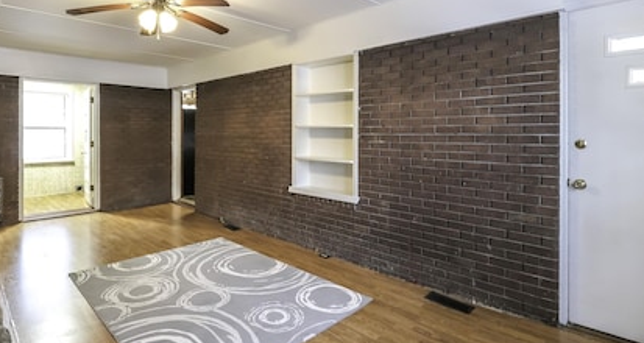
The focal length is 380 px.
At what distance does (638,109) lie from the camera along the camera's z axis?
225 centimetres

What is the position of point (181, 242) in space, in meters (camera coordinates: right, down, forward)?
(-1.61, 0.81, 4.31)

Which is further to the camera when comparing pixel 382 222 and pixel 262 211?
pixel 262 211

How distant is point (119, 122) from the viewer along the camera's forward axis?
605 cm

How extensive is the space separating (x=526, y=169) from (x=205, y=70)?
4.64 m

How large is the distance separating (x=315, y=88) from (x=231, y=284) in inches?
93.9

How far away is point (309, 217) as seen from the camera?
13.8ft

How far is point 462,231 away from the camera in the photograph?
2.97 metres

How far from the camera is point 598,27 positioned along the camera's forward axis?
2374 mm

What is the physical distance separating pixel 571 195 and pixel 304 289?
6.68 ft

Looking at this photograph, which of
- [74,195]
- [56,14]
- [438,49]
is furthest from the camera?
[74,195]

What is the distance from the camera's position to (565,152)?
8.21 feet

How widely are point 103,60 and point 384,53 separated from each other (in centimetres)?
464

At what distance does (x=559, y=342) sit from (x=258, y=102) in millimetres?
3875

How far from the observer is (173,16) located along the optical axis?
9.84ft

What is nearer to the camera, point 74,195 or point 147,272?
point 147,272

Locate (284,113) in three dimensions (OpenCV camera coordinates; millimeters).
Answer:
(-440, -685, 4445)

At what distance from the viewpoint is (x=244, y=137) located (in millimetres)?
5063

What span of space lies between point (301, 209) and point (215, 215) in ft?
6.17

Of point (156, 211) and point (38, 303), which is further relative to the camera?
point (156, 211)

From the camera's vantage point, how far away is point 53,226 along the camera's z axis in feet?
16.4

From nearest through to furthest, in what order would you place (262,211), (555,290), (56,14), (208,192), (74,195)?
1. (555,290)
2. (56,14)
3. (262,211)
4. (208,192)
5. (74,195)

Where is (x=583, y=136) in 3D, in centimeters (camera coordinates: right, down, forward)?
(168, -22, 245)
